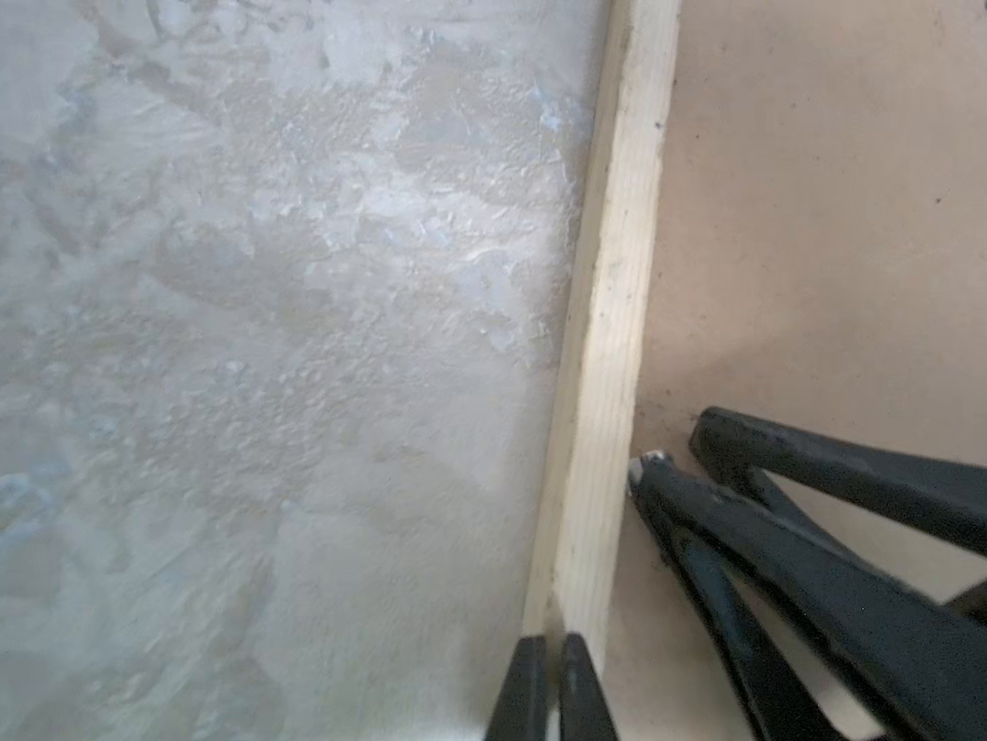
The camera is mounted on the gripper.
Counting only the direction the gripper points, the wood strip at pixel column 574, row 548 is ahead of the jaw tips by 14 millimetres.
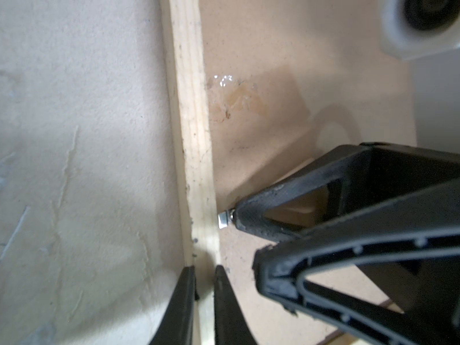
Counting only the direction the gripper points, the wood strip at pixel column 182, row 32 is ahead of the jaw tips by 41 millimetres.
